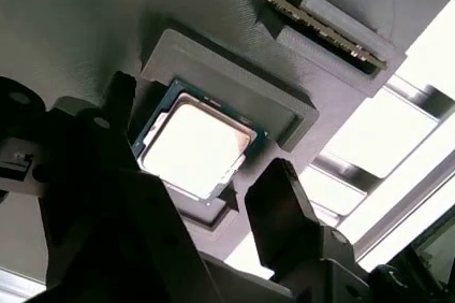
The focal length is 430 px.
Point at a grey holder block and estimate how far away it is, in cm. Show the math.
Position in the image: (282, 112)
Edges: (153, 48), (308, 128)
Size in pixels = sqrt((308 - 153)^2 + (128 - 48)^2) = 174 px
Actual size ≈ 5.8 cm
Depth = focal length * actual size / size in pixels = 430 * 5.8 / 174 = 14.3 cm
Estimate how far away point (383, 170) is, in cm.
17.4
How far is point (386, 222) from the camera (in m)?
0.190
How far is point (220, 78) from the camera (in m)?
0.135
